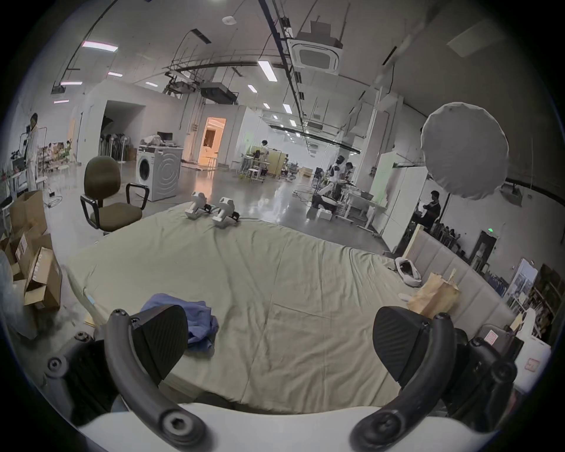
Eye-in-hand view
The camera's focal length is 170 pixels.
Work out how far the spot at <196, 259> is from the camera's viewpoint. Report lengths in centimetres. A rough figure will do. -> Estimated at 67 cm.
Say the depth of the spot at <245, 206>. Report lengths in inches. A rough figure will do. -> Roughly 122 in from the viewpoint.
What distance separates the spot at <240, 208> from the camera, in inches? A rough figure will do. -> About 116 in from the camera.
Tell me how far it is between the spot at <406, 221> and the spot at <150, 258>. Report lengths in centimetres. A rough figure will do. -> ~340 cm
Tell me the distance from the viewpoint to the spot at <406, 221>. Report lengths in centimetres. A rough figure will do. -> Approximately 249 cm.
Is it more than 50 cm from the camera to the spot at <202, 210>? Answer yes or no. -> Yes.
